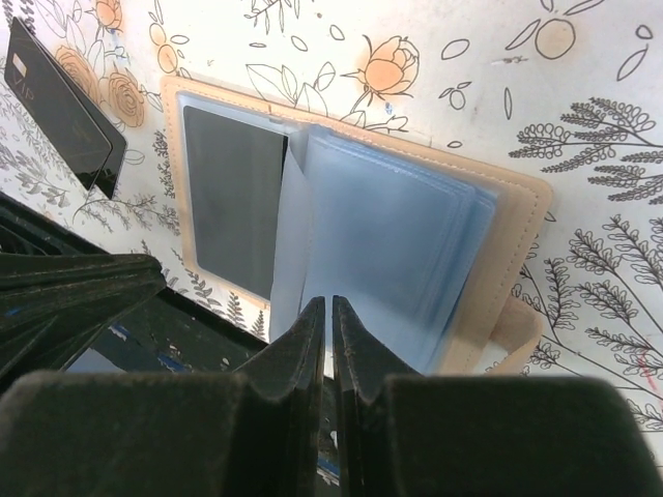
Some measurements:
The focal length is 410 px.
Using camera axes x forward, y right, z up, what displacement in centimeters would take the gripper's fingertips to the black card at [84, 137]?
(8.5, -14.3, 8.7)
